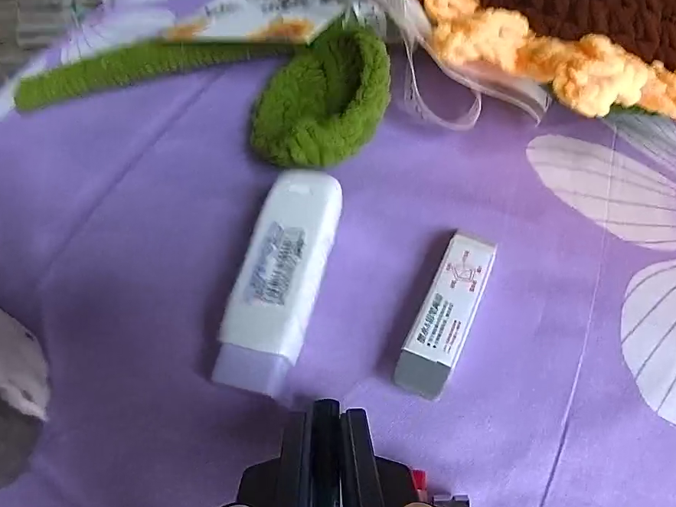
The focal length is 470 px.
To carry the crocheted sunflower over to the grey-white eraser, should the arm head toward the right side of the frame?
No.
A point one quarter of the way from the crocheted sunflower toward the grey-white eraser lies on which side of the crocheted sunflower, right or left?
Left.
